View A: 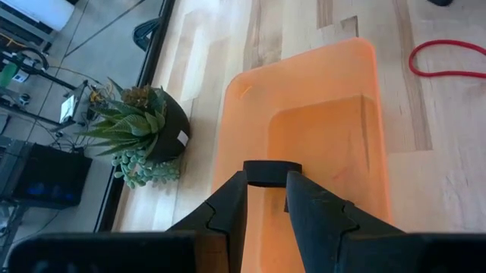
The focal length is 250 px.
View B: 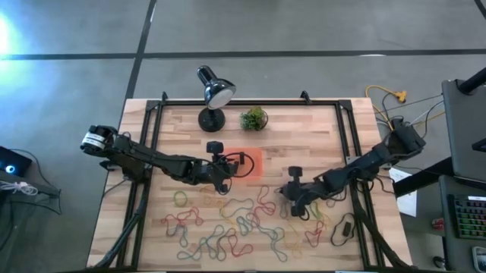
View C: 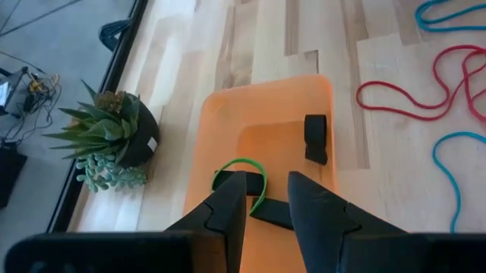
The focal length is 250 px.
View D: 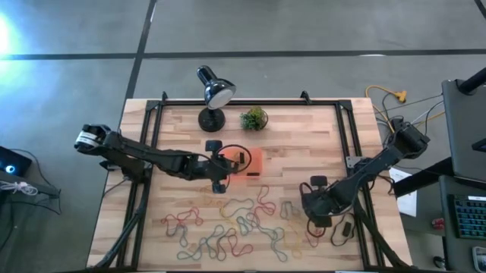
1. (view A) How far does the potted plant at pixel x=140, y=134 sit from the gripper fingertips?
Around 0.197 m
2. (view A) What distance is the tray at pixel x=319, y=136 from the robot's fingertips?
Around 0.139 m
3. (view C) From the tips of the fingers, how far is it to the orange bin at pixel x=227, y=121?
Around 0.175 m
